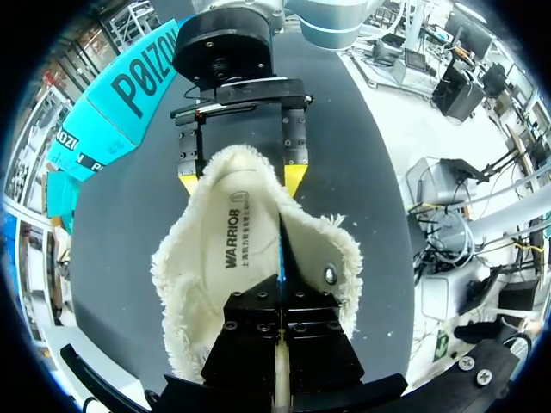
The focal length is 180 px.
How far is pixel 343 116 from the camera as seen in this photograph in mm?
212

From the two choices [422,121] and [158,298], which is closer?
[158,298]

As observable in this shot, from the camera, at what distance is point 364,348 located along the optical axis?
0.13 meters

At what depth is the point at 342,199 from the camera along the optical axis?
0.18 meters

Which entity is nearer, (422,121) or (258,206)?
(258,206)

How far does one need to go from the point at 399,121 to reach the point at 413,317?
1445 mm

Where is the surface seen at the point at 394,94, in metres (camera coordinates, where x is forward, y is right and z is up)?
(1.154, 1.038, 1.070)

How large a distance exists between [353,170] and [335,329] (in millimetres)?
168

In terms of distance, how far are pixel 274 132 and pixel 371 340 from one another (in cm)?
26.1

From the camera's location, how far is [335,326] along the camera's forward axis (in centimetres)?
6.4

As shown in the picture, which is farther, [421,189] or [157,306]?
[421,189]

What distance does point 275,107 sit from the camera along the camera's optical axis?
0.737 feet

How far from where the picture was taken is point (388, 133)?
1027mm

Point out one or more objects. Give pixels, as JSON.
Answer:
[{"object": "insole", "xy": [229, 258]}]

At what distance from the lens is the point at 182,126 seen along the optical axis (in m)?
0.14

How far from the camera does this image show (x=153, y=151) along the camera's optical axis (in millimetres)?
227

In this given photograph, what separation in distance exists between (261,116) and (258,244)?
0.18 metres

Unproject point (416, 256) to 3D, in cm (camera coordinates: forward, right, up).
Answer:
(69.9, 67.1, -22.3)
